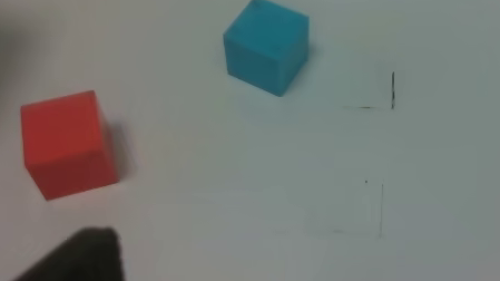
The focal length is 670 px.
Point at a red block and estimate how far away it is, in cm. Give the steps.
Pixel: (68, 142)
Edge pixels: (56, 98), (77, 192)
Size in the image = sqrt((77 - 56)^2 + (192 - 98)^2) = 96 px
True size ≈ 5.5 cm
Distance from the camera = focal length * true size / size in the image = 670 * 5.5 / 96 = 38.4 cm
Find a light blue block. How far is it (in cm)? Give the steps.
Pixel: (265, 45)
Edge pixels: (249, 84), (283, 6)
Size in the image = sqrt((283 - 249)^2 + (84 - 6)^2) = 85 px
True size ≈ 5.5 cm
Distance from the camera = focal length * true size / size in the image = 670 * 5.5 / 85 = 43.4 cm
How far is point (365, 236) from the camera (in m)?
0.380
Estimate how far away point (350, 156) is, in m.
0.413
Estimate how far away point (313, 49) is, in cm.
46.5
